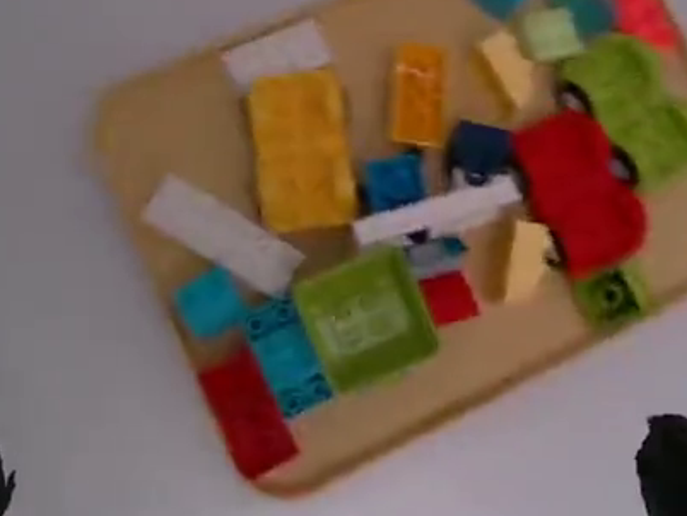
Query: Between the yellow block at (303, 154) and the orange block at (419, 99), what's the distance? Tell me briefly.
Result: Straight line: 81 mm.
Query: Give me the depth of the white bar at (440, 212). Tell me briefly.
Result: Approximately 376 mm.
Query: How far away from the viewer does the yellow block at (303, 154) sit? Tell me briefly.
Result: 388 mm from the camera.
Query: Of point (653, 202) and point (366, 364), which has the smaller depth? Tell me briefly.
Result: Point (366, 364) is closest.
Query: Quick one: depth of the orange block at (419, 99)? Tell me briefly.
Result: That's 405 mm.
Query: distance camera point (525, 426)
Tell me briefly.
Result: Estimated at 410 mm.
